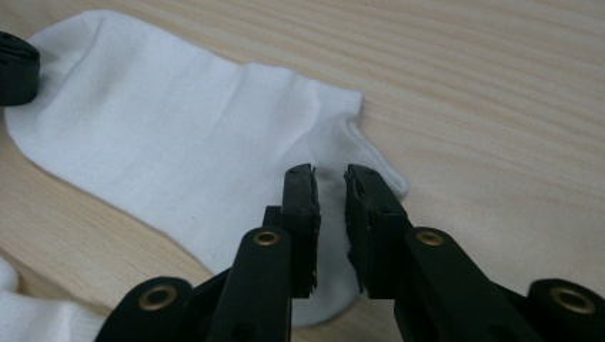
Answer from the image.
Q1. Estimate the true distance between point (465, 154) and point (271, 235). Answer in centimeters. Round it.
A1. 9

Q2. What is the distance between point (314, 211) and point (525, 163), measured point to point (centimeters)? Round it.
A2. 9

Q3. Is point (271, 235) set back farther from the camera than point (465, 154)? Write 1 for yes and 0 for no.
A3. 0

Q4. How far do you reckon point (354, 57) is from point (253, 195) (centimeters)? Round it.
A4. 8

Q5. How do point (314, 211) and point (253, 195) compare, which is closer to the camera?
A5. point (314, 211)

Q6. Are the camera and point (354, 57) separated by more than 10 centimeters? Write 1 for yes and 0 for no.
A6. 1

